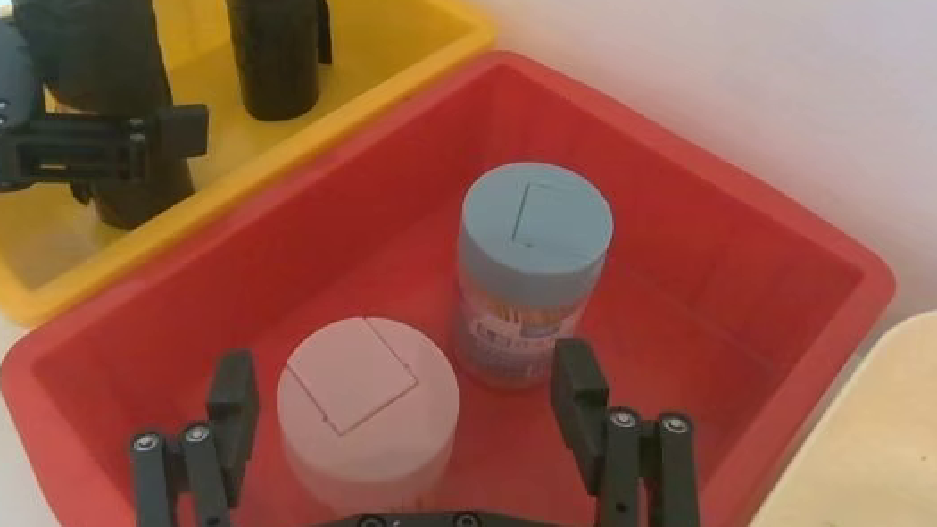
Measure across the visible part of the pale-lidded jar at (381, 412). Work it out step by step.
Real span ≈ 4.7 cm
Edges: (279, 417), (459, 409)
Span in the image = sqrt((459 - 279)^2 + (417 - 409)^2) = 180 px
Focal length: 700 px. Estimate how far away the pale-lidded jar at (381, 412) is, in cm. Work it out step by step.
Depth = focal length * real span / span in the image = 700 * 4.7 / 180 = 18.3 cm
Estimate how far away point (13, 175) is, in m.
0.227
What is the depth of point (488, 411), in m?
0.271
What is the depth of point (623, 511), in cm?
12.6
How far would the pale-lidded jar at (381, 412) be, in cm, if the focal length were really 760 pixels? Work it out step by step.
Depth = focal length * real span / span in the image = 760 * 4.7 / 180 = 19.8 cm
